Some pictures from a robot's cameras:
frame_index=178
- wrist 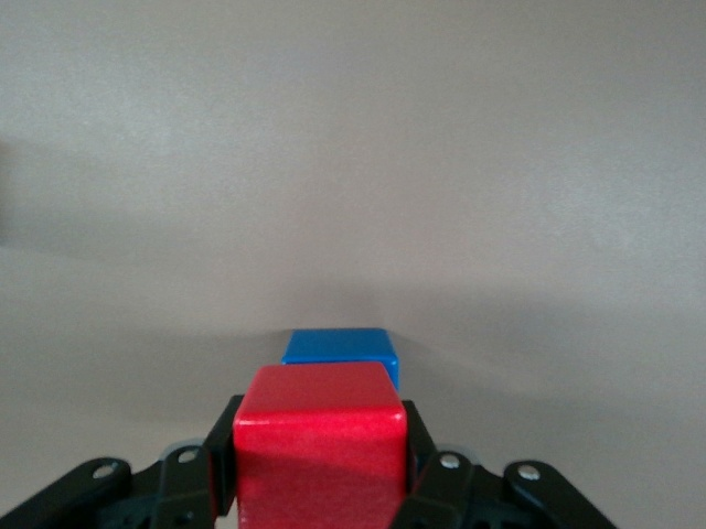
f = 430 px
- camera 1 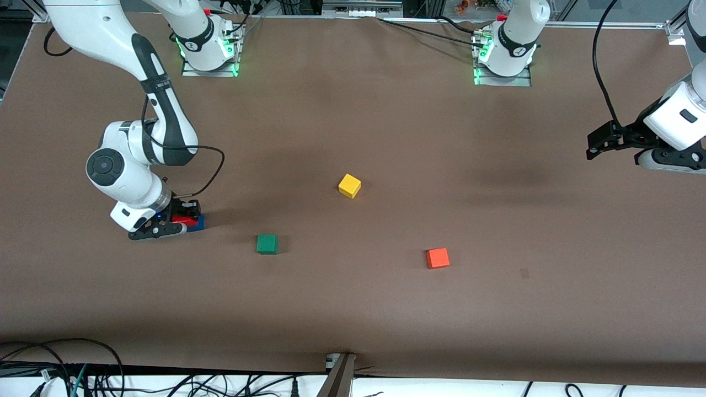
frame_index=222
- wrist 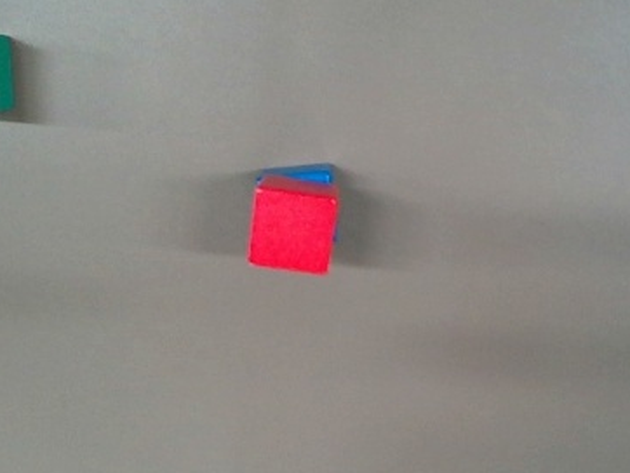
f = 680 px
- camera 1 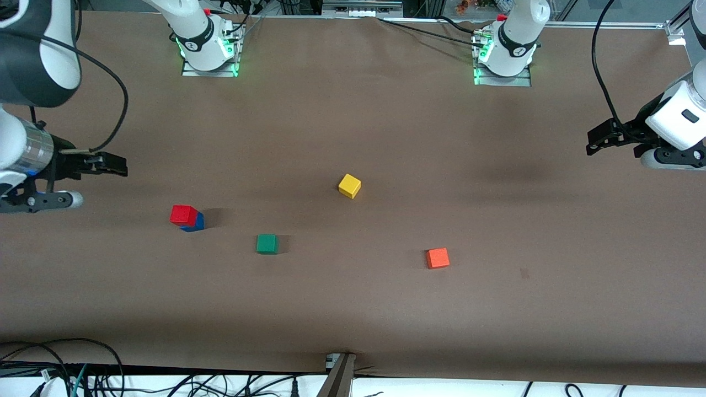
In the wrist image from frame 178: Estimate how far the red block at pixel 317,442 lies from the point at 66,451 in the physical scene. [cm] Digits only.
18.0
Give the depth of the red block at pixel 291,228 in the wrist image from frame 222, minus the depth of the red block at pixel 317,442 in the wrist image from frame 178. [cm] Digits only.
28.8
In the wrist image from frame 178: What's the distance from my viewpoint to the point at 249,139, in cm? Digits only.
21.1
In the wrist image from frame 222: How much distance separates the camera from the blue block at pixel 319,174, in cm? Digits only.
46.0
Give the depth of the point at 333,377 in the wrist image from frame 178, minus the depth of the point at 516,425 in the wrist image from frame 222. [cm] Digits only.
-38.0
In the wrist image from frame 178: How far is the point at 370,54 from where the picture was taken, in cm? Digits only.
20.9
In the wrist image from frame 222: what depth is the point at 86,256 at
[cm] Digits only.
51.9
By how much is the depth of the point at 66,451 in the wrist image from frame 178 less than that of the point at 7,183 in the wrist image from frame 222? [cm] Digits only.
28.7
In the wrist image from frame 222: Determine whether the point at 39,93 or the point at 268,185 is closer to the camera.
point at 268,185
